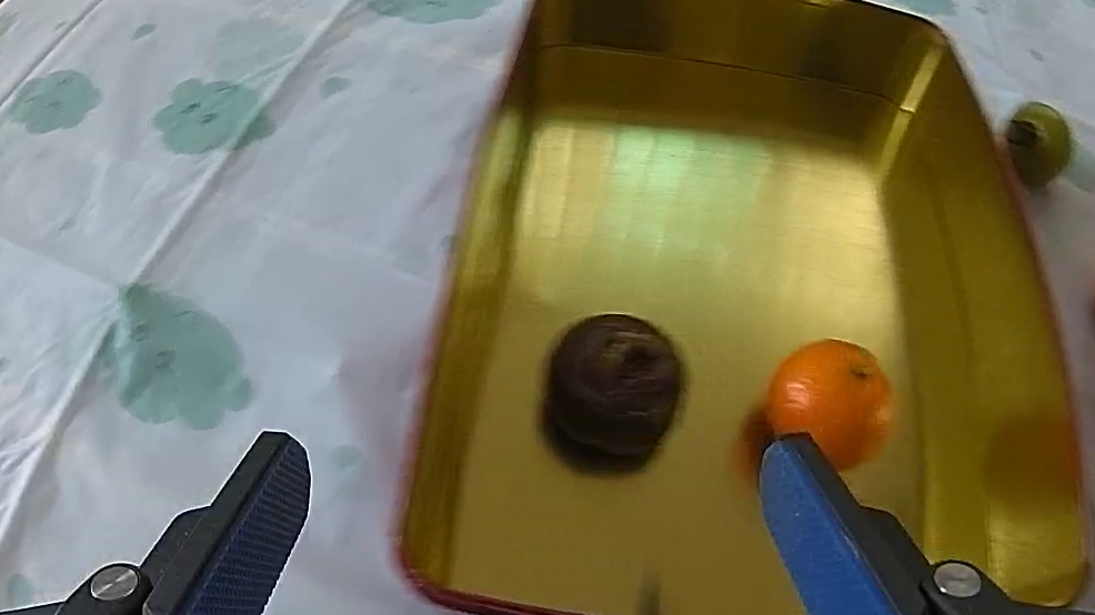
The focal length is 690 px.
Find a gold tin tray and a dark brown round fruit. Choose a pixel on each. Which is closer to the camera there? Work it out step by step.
Gold tin tray: at (759, 168), depth: about 25.6 cm
Dark brown round fruit: at (616, 368), depth: about 17.6 cm
Depths: 17.6 < 25.6
Closer: dark brown round fruit
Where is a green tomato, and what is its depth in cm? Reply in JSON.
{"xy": [1036, 138], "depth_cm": 24.1}
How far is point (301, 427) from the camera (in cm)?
19.1
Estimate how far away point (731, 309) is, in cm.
21.9
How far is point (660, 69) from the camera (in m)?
0.29
